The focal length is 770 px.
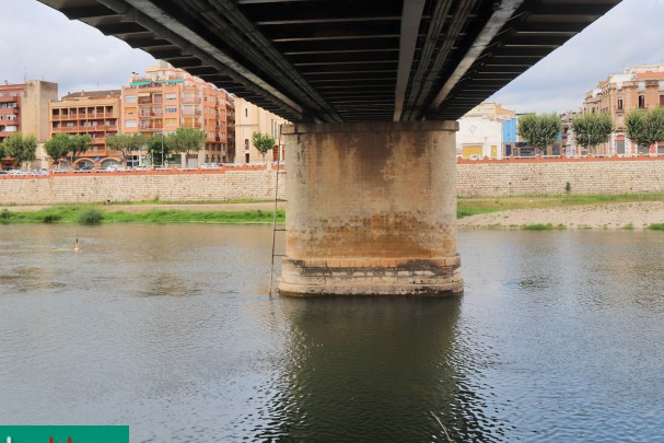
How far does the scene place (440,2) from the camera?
8.62 meters

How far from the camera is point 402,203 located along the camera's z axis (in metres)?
20.0

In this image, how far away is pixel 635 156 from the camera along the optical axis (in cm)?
5285

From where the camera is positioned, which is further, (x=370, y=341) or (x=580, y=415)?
(x=370, y=341)

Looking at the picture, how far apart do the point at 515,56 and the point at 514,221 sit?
3352cm

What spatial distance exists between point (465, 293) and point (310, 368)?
8.37 m

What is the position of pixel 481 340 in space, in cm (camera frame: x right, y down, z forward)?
(299, 238, 1569)

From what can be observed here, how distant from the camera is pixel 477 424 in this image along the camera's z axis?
1085cm

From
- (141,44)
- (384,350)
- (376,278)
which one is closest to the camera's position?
(141,44)

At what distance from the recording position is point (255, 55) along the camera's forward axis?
1133cm

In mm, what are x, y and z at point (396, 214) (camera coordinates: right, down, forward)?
(1655, -172, 19974)

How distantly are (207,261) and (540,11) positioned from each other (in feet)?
68.8

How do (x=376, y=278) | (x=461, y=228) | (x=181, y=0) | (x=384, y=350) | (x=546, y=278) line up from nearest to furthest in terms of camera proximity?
(x=181, y=0) < (x=384, y=350) < (x=376, y=278) < (x=546, y=278) < (x=461, y=228)

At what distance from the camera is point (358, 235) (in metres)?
20.0

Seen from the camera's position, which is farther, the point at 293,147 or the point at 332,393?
the point at 293,147

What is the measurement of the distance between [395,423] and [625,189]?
4590 centimetres

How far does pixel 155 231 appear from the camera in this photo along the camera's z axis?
44645 millimetres

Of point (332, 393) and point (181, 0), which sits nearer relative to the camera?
point (181, 0)

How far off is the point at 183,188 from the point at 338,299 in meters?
41.9

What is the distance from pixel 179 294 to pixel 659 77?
197ft

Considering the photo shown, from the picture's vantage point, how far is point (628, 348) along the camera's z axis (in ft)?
49.4

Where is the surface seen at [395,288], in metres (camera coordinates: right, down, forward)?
(1.61, 1.69, 19.81)

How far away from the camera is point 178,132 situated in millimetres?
74573
